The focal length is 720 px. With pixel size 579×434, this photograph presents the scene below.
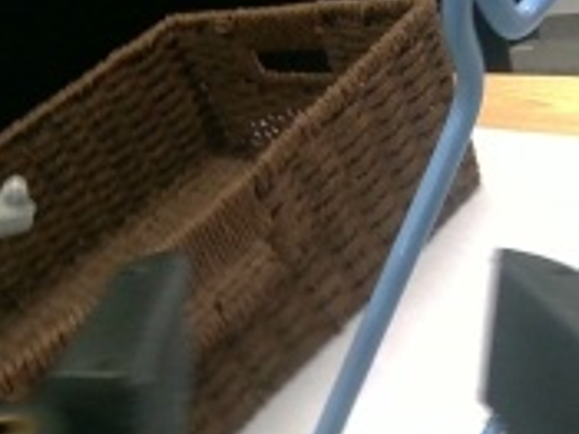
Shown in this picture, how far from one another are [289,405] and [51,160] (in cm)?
27.3

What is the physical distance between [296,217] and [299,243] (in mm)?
14

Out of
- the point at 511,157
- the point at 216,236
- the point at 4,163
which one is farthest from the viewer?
the point at 4,163

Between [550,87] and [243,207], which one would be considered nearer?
[243,207]

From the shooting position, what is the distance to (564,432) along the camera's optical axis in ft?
0.257

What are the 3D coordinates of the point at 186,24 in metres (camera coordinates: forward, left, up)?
(0.543, 0.076, 0.141)

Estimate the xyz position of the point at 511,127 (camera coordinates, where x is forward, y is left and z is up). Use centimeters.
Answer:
(50.4, -15.2, 6.1)

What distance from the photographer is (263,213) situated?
32.8 centimetres

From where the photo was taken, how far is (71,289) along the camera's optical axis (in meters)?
0.524

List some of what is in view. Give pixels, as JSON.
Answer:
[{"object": "hanger wire", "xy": [435, 207]}]

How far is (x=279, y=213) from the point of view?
33.6 cm

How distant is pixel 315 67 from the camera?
0.540 meters

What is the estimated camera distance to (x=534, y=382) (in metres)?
0.085

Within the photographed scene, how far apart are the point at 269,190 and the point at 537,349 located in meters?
0.249

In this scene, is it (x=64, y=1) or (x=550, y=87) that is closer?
(x=550, y=87)

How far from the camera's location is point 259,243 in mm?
333

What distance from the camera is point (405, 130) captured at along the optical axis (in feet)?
1.261

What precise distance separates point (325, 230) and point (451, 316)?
3.00 inches
